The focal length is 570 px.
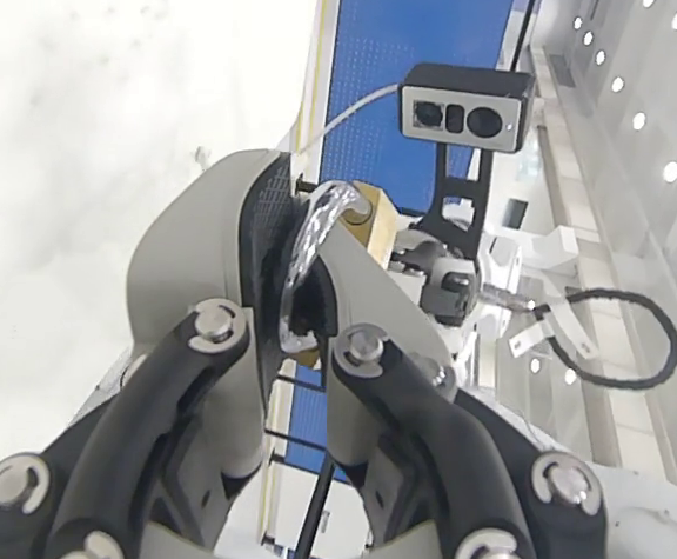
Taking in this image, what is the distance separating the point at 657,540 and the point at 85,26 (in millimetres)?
658

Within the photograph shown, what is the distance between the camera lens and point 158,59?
1.044 feet

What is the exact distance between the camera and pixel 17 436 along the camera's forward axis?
0.308m

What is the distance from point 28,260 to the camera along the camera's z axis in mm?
264

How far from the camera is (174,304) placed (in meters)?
0.115

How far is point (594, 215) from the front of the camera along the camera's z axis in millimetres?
6854

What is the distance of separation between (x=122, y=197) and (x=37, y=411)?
0.133 metres

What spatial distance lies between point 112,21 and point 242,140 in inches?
10.62

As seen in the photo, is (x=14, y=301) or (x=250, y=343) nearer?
(x=250, y=343)

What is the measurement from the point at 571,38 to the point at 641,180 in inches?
83.13

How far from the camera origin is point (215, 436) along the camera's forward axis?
0.096 meters

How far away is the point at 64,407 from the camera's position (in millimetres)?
351

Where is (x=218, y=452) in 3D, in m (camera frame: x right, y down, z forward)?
(-0.020, 0.029, 0.097)

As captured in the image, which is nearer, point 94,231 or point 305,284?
point 305,284

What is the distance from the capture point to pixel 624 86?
6.764 meters

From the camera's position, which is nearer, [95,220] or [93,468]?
[93,468]

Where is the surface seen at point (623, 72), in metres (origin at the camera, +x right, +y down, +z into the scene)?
(3.509, -2.523, 6.771)

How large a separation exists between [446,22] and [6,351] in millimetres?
3067

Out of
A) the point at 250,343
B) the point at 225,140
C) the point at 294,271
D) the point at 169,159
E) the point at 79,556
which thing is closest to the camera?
the point at 79,556

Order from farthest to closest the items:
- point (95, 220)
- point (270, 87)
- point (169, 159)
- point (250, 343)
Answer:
point (270, 87) → point (169, 159) → point (95, 220) → point (250, 343)

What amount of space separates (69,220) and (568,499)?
0.899 feet

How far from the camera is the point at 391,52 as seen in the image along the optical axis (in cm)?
308.2

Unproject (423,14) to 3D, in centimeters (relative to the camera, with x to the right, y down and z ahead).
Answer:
(46.5, -141.8, 290.7)
